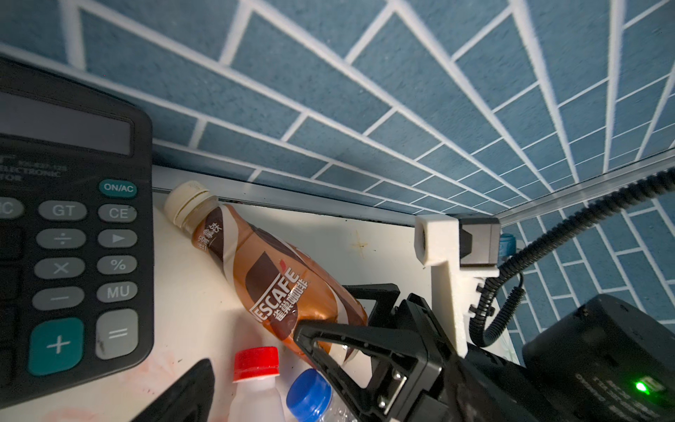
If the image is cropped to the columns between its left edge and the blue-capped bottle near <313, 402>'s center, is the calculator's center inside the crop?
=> yes
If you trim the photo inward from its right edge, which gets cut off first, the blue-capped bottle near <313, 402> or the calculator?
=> the blue-capped bottle
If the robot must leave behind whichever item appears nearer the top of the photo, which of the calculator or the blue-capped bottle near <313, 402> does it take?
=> the blue-capped bottle
